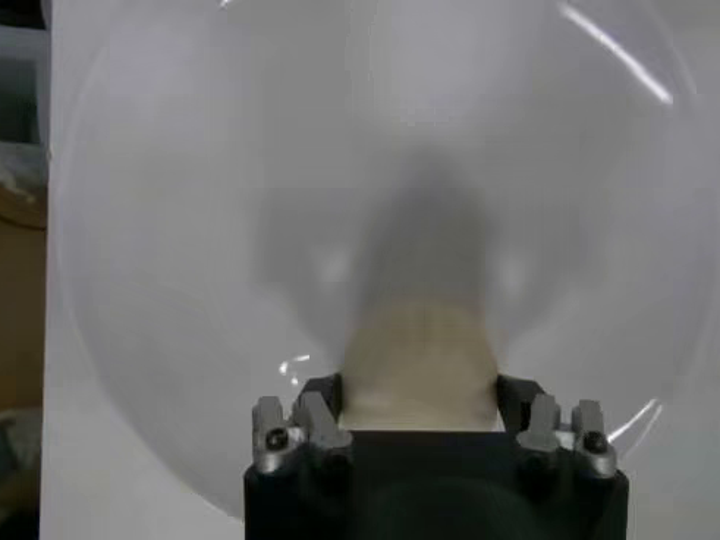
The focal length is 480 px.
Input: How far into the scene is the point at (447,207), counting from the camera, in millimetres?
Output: 249mm
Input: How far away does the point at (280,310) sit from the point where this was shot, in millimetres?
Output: 254mm
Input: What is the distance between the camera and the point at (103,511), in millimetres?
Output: 263mm
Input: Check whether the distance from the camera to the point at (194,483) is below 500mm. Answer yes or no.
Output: yes
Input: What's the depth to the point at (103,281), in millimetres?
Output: 244mm
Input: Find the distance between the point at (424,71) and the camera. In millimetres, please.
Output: 243mm
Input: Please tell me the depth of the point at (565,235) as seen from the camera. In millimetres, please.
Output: 247mm
